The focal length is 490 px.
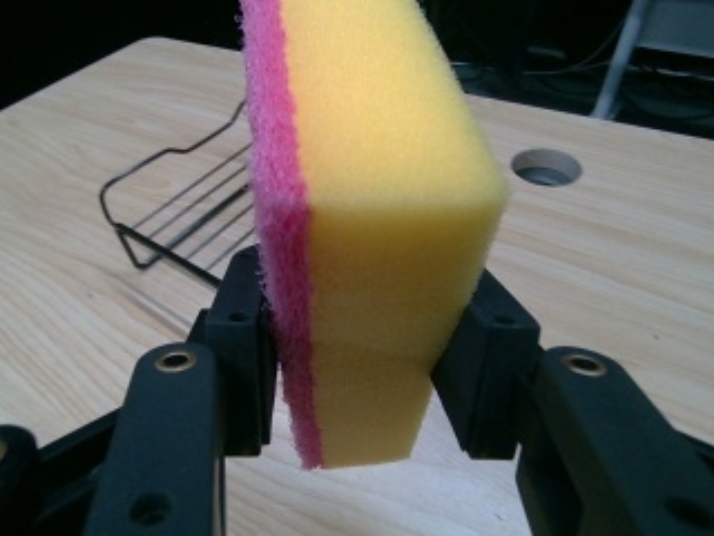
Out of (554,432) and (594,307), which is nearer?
(554,432)

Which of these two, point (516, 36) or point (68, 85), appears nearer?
point (68, 85)

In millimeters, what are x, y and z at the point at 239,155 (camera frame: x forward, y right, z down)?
(419, -103, -99)

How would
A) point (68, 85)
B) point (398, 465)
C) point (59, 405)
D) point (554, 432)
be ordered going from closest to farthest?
point (554, 432) < point (398, 465) < point (59, 405) < point (68, 85)

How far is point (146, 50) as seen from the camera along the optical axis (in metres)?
0.605

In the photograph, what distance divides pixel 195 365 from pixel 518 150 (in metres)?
0.378

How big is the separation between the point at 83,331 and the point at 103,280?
4.3 centimetres

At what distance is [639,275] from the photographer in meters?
0.301

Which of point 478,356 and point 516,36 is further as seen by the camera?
point 516,36

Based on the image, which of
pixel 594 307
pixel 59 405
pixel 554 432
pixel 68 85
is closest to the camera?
pixel 554 432

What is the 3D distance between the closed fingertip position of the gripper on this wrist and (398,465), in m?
0.142

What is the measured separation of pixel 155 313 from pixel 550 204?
275mm

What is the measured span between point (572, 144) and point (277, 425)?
1.041 feet

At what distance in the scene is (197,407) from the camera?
59 mm

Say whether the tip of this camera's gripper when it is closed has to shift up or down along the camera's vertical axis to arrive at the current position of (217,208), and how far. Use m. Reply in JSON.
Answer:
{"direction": "up", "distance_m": 0.052}

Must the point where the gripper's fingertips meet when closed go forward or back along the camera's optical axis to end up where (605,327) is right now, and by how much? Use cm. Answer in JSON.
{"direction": "forward", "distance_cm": 16.3}

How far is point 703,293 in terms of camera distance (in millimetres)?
289

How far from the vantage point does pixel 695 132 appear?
1.573 meters

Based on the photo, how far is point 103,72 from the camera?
1.854 feet

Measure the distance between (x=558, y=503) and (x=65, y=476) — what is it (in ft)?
0.216

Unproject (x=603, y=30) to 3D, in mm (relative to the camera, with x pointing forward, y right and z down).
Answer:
(1725, 833, -809)

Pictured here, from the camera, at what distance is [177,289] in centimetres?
30.9

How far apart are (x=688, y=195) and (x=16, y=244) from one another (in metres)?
0.486

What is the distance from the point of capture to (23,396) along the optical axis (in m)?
0.256

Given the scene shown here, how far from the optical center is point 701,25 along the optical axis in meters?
1.341

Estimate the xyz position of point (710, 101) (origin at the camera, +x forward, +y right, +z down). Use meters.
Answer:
(1.700, 1.155, -0.547)

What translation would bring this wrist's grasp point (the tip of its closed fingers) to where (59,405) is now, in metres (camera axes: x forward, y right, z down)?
(0.139, -0.162, 0.069)
